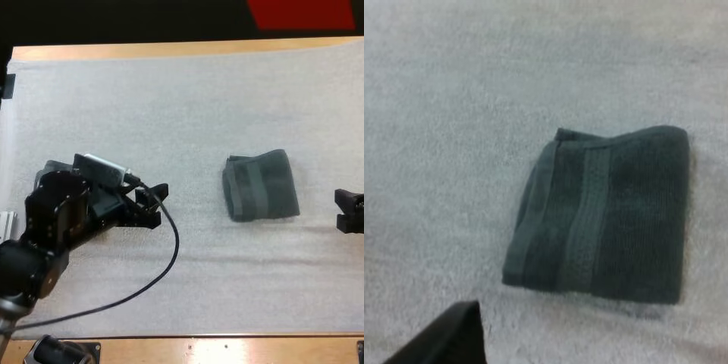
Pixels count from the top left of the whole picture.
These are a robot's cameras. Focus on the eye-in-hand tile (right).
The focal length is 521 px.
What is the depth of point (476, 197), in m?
0.498
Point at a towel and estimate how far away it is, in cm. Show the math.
Pixel: (603, 224)
Edges: (521, 198), (686, 218)
Span in the image = √((686 − 521)² + (218 − 198)²) = 166 px
True span ≈ 15.3 cm
Distance from the camera = focal length × true span / span in the image = 521 × 15.3 / 166 = 48.0 cm
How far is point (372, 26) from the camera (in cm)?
61.6
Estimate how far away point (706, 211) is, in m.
0.440
